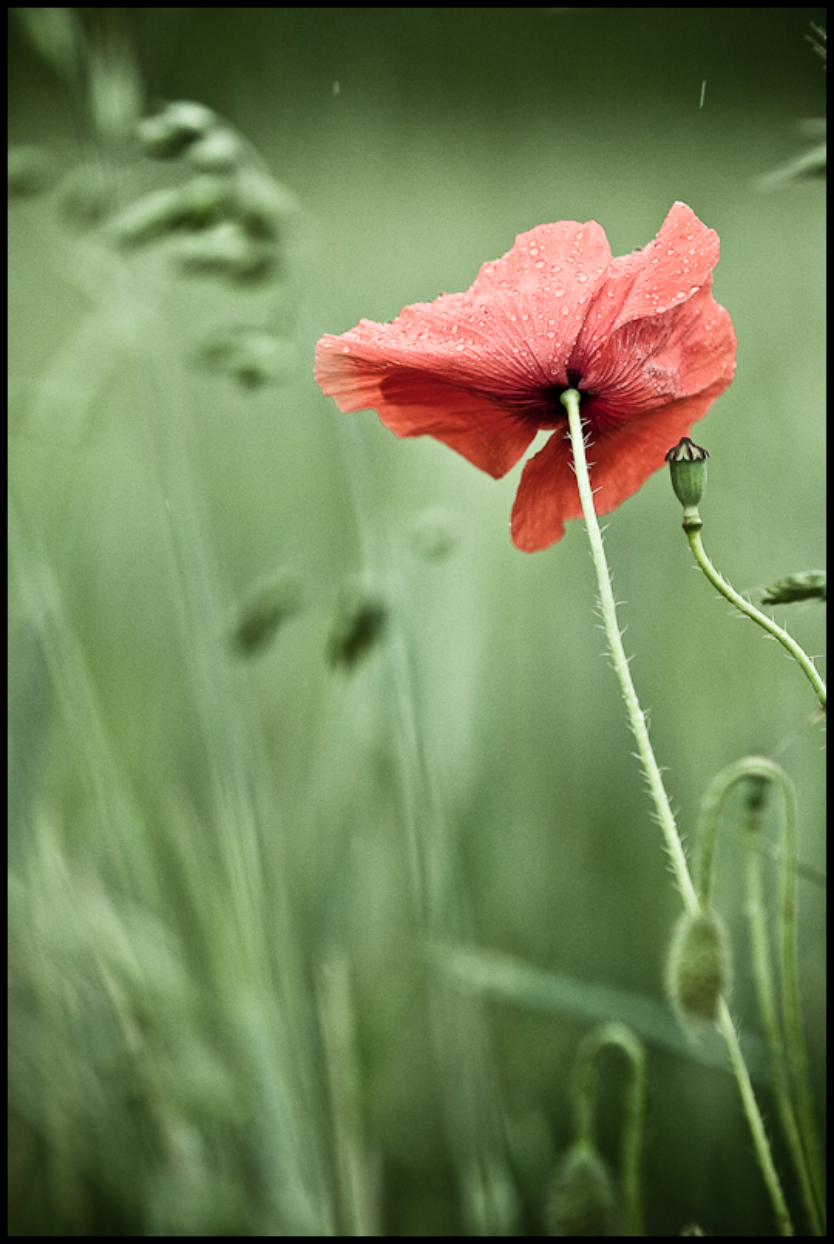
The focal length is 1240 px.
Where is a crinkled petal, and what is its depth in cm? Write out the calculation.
Position in the image: (482, 323)
Edges: (325, 391), (609, 261)
Size in pixels = sqrt((609 - 325)^2 + (391 - 261)^2) = 312 px
Actual size ≈ 5.4 cm
Depth = focal length * actual size / size in pixels = 1240 * 5.4 / 312 = 21.5 cm
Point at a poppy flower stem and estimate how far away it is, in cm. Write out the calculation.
Position in the image: (666, 804)
Edges: (567, 390), (783, 1230)
Size in pixels = sqrt((783 - 567)^2 + (1230 - 390)^2) = 867 px
Actual size ≈ 13.6 cm
Depth = focal length * actual size / size in pixels = 1240 * 13.6 / 867 = 19.5 cm
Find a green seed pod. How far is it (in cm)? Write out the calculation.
Position in the image: (697, 968)
Edges: (695, 1028), (700, 912)
Size in pixels = sqrt((700 - 695)^2 + (1028 - 912)^2) = 116 px
Actual size ≈ 1.9 cm
Depth = focal length * actual size / size in pixels = 1240 * 1.9 / 116 = 20.3 cm
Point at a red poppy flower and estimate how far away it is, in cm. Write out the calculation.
Position in the image: (550, 351)
Edges: (340, 407), (729, 323)
Size in pixels = sqrt((729 - 340)^2 + (407 - 323)^2) = 398 px
Actual size ≈ 7.0 cm
Depth = focal length * actual size / size in pixels = 1240 * 7.0 / 398 = 21.8 cm
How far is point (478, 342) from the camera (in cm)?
21.3
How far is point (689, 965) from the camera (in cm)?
20.0
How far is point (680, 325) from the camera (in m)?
0.218
